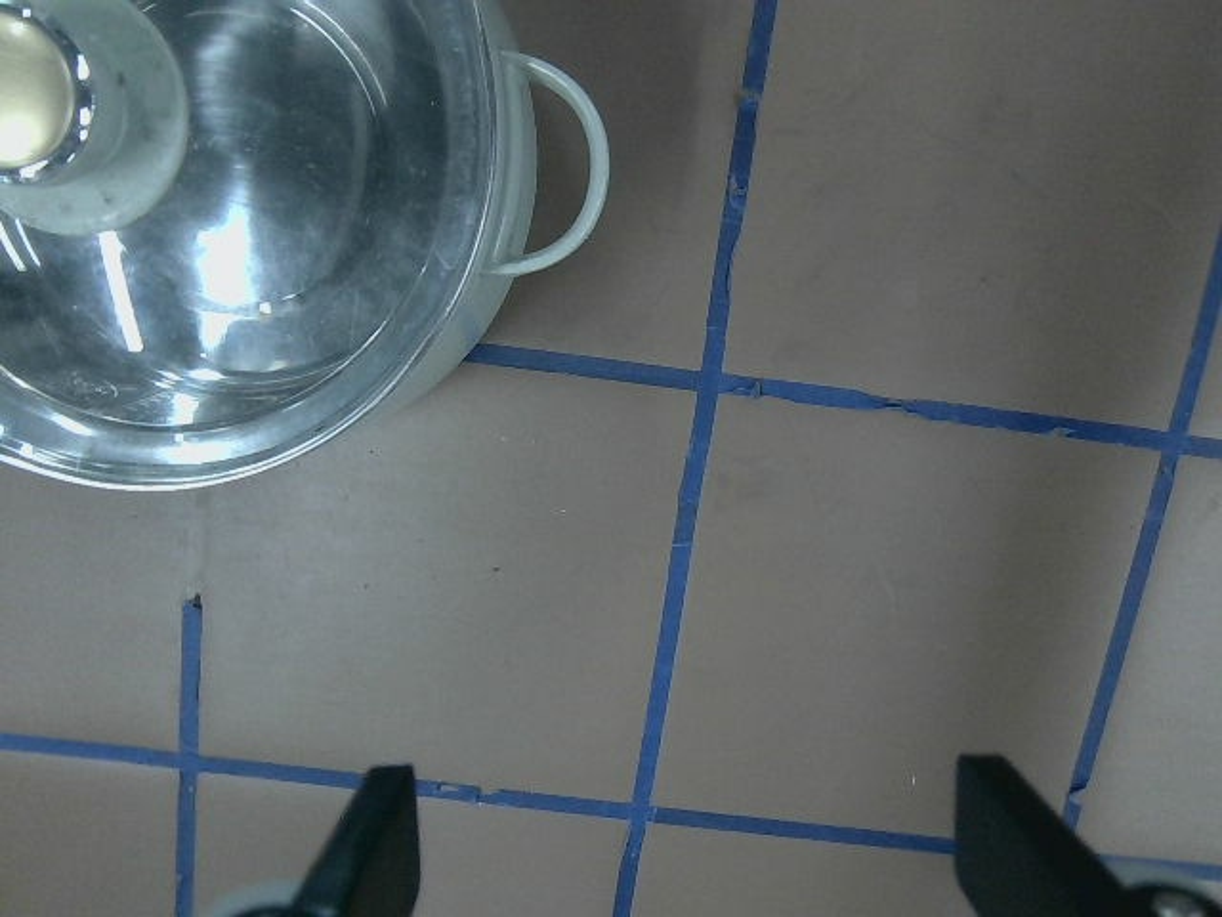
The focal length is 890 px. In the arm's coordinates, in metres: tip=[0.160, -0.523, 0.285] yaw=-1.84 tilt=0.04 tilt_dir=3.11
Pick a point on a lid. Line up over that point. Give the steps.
Lid: at (249, 186)
Spot straight below the gripper: (633, 485)
Error right in the image ≈ -0.155 m
Error up in the image ≈ 0.140 m
Image right, in the arm's axes = (cos(yaw), sin(yaw)) = (cos(-1.84), sin(-1.84)) = (-0.266, -0.964)
Image up, in the arm's axes = (-sin(yaw), cos(yaw)) = (0.964, -0.266)
Move = error right × image right + error up × image up = -0.155 × (-0.266, -0.964) + 0.140 × (0.964, -0.266) = (0.176, 0.112) m
Goal = tip + move = (0.160, -0.523) + (0.176, 0.112) = (0.336, -0.411) m
Length of the move = √(0.176² + 0.112²) = 0.209 m
Lined up to begin with (within 0.02 m)? 0.209 ≥ 0.02, so no
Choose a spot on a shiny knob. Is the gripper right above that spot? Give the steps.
Shiny knob: at (35, 75)
Spot straight below the gripper: (633, 485)
Error right in the image ≈ -0.153 m
Error up in the image ≈ 0.148 m
Image right, in the arm's axes = (cos(yaw), sin(yaw)) = (cos(-1.84), sin(-1.84)) = (-0.266, -0.964)
Image up, in the arm's axes = (-sin(yaw), cos(yaw)) = (0.964, -0.266)
Move = error right × image right + error up × image up = -0.153 × (-0.266, -0.964) + 0.148 × (0.964, -0.266) = (0.183, 0.108) m
Goal = tip + move = (0.160, -0.523) + (0.183, 0.108) = (0.343, -0.415) m
Length of the move = √(0.183² + 0.108²) = 0.212 m
Lined up (within 0.02 m)? 0.212 ≥ 0.02, so no
